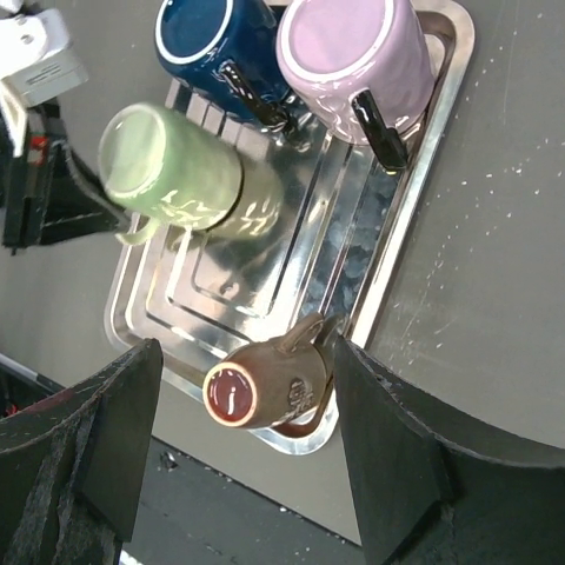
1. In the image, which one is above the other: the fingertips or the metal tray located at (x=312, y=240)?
the metal tray located at (x=312, y=240)
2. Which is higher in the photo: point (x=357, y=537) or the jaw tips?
the jaw tips
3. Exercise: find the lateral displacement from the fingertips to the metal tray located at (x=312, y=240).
4.7 cm right
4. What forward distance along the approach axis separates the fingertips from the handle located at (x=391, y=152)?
17.7 cm
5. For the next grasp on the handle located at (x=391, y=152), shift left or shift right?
right
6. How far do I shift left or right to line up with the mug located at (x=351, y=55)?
5.9 cm right
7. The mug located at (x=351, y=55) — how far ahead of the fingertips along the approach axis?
19.5 cm
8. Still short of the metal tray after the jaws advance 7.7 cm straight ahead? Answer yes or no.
yes
